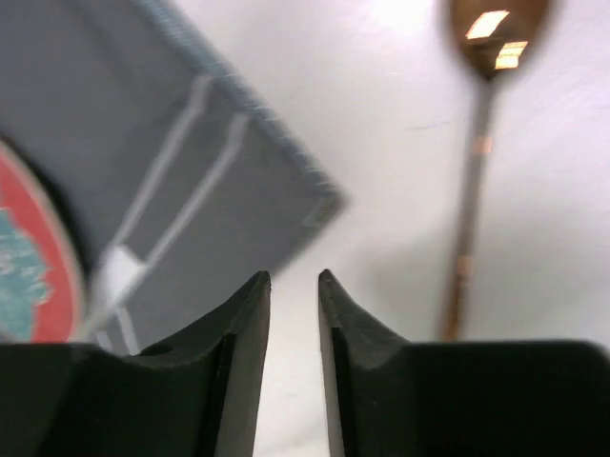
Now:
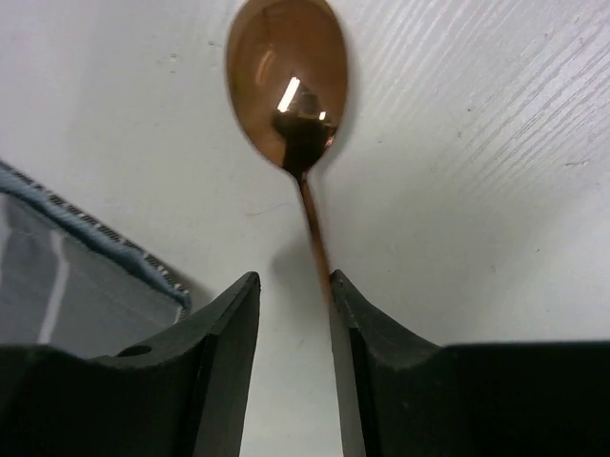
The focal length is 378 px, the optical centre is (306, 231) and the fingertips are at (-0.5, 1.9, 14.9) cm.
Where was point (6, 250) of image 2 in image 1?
[190, 128]
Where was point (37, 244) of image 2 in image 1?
[219, 126]
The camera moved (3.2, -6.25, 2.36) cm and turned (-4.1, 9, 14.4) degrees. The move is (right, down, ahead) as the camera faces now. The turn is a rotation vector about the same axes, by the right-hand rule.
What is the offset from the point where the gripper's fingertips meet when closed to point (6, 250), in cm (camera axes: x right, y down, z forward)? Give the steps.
In image 1: (190, 128)
Lens distortion: small
Without the rotation = (190, 128) rotated by (4.1, -9, -14.4) degrees = (90, 133)
Shift in y = 133 − 250 = -117 px
Pixels from centre = 133 − 231 = -98 px
Depth = (focal length × move down − pixels from centre × move ahead) ÷ shift = (378 × (-6.25) − (-98) × 2.36) ÷ (-117) = (-2362.5 − (-231.28)) ÷ (-117) = -2131.22 ÷ (-117) = 18.2 cm
Right of the camera ≈ -14.7 cm
Down from the camera ≈ 1.0 cm
Offset = (right, down, depth) − fingertips = (-14.7, 1.0, 18.2) − (-0.5, 1.9, 14.9) = (-14.2, -0.9, 3.3) cm
Between the fingers? no
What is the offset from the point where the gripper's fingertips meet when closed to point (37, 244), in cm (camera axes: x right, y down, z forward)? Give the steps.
In image 1: (219, 126)
Lens distortion: small
Without the rotation = (219, 126) rotated by (4.1, -9, -14.4) degrees = (122, 125)
Shift in y = 125 − 244 = -119 px
Pixels from centre = 125 − 231 = -106 px
Depth = (focal length × move down − pixels from centre × move ahead) ÷ shift = (378 × (-6.25) − (-106) × 2.36) ÷ (-119) = (-2362.5 − (-250.16)) ÷ (-119) = -2112.34 ÷ (-119) = 17.8 cm
Right of the camera ≈ -12.9 cm
Down from the camera ≈ 0.6 cm
Offset = (right, down, depth) − fingertips = (-12.9, 0.6, 17.8) − (-0.5, 1.9, 14.9) = (-12.4, -1.3, 2.9) cm
Between the fingers? no
